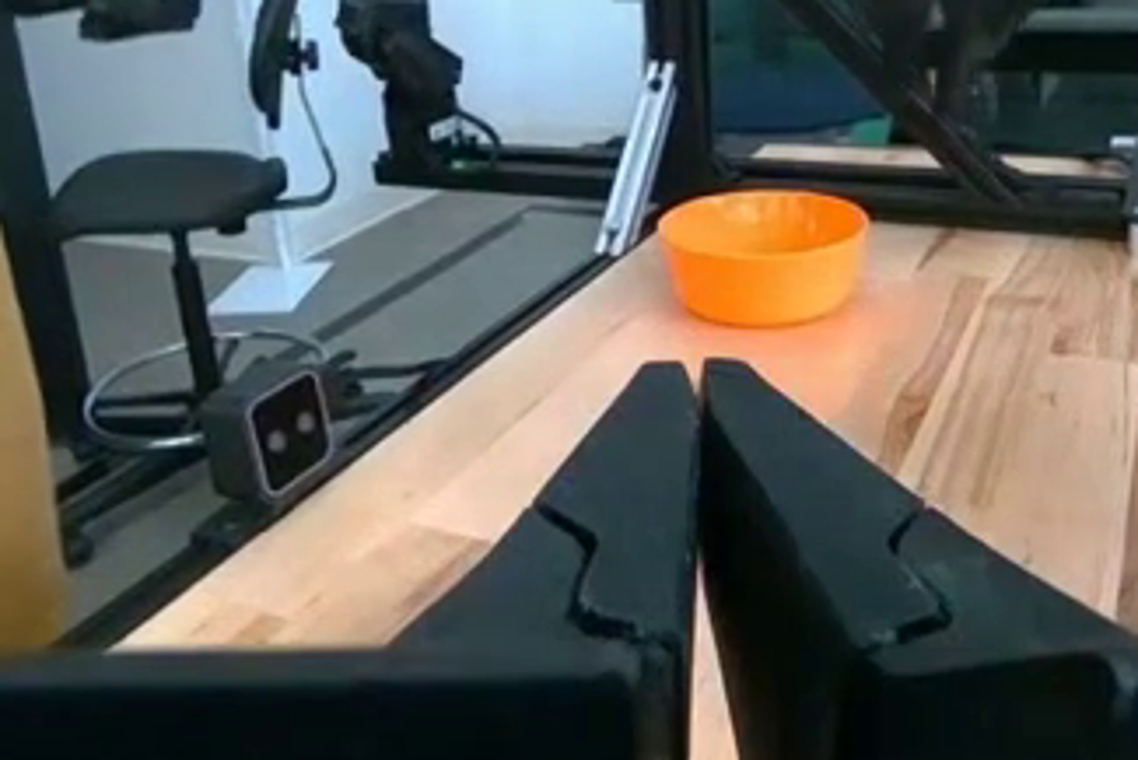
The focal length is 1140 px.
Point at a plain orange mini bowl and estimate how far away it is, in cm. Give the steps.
Location: (772, 278)
Opposite edges: (670, 259), (863, 259)
Apparent size = 863 - 670 = 193 px
Actual size: about 10.6 cm
Distance from the camera = focal length * actual size / apparent size = 1140 * 10.6 / 193 = 62.6 cm
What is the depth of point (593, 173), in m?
0.866
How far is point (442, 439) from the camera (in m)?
0.529
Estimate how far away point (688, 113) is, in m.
0.820
